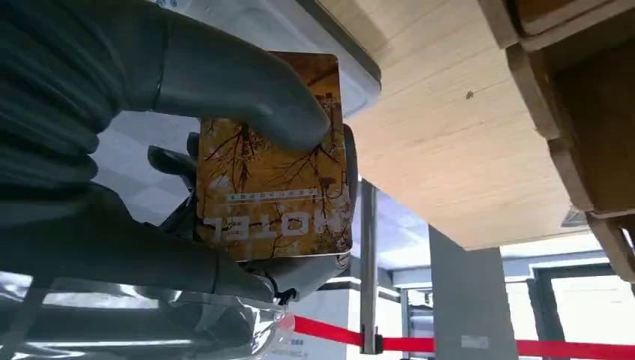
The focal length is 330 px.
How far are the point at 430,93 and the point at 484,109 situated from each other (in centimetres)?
4.3

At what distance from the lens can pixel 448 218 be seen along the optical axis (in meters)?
0.40

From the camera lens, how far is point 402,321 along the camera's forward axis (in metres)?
3.50

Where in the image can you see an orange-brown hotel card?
(273, 184)

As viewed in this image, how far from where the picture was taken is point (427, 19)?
0.542 feet

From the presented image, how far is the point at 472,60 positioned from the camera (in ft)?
0.61

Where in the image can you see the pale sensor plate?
(284,30)

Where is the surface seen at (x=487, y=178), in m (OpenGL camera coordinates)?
(0.160, 0.004, -0.305)

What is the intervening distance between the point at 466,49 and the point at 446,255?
918 millimetres

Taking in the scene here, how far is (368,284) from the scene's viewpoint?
4.332ft

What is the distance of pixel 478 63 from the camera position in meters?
0.19

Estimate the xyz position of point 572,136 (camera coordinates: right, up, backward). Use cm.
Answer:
(6.8, 1.2, -8.6)

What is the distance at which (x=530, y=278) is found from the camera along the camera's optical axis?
9.435 ft

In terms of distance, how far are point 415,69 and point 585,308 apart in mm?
3418

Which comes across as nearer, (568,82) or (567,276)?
(568,82)

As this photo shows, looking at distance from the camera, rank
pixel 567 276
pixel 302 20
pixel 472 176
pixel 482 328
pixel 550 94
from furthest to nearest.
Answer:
pixel 567 276 → pixel 482 328 → pixel 472 176 → pixel 302 20 → pixel 550 94

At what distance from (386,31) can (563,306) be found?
135.35 inches

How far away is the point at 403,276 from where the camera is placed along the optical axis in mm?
3452

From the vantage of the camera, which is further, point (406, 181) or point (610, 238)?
point (406, 181)
